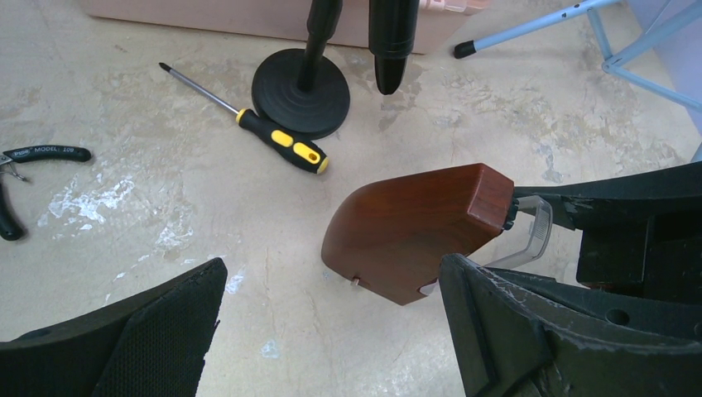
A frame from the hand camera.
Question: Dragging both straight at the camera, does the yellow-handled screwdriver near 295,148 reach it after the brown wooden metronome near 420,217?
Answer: yes

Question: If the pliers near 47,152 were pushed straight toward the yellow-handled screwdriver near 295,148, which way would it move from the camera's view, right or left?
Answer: right

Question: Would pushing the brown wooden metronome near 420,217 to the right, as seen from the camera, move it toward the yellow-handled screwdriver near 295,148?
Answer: no

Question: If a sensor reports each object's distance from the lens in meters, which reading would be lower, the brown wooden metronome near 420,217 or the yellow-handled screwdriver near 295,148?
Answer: the brown wooden metronome

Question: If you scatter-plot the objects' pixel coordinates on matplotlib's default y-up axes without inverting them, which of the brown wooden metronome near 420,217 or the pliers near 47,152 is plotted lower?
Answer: the pliers

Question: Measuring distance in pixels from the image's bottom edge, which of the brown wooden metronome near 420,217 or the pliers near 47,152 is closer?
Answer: the brown wooden metronome

